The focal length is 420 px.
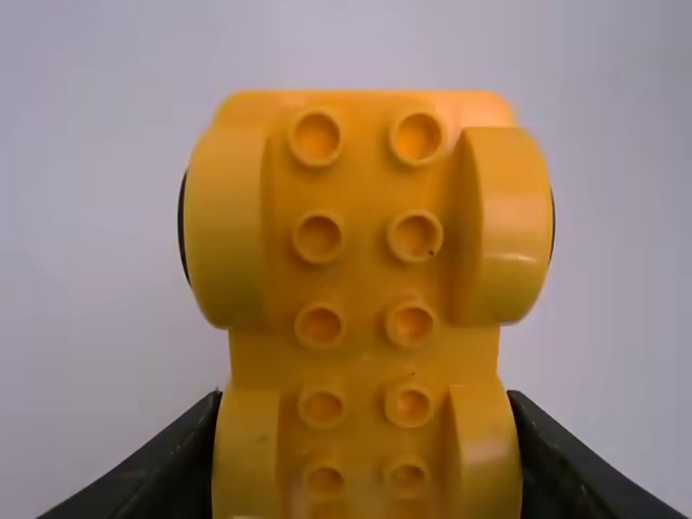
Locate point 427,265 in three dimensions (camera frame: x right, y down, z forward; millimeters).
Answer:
(13, 0, 76)

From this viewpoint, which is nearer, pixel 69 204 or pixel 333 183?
pixel 333 183

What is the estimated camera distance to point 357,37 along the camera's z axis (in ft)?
0.885

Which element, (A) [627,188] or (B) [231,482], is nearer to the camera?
(B) [231,482]

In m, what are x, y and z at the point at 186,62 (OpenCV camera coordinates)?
(-0.102, -0.122, 0.254)

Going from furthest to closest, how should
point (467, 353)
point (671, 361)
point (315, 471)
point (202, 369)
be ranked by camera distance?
point (671, 361) > point (202, 369) > point (467, 353) > point (315, 471)

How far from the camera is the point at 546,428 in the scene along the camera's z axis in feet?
0.243

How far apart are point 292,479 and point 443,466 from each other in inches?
1.17

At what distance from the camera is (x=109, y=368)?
0.218 meters

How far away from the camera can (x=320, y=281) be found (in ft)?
0.249

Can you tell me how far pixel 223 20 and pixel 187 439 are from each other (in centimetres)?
26.9

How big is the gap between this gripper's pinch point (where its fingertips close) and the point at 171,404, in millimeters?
161

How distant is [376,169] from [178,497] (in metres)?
0.064

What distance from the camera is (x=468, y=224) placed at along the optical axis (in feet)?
0.228

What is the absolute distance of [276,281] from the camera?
76 millimetres

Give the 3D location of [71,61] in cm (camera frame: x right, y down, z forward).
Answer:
(-16.7, -11.9, 24.6)

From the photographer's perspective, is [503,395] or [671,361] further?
[671,361]

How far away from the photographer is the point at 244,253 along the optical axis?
0.213 ft

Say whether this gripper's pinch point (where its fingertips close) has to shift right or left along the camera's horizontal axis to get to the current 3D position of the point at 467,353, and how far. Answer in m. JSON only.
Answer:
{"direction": "right", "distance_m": 0.021}

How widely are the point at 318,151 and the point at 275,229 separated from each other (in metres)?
0.015

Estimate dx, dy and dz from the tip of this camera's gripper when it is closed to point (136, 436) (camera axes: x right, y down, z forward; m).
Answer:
(-0.112, 0.054, 0.119)

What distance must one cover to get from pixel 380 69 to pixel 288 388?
0.784 ft

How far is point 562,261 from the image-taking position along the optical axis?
0.257 metres

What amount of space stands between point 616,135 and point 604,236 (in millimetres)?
71

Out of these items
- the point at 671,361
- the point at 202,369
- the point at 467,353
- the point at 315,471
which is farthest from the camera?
the point at 671,361

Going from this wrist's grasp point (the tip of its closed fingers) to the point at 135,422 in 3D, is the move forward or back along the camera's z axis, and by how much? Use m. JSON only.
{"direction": "forward", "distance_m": 0.120}

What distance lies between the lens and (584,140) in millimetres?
275
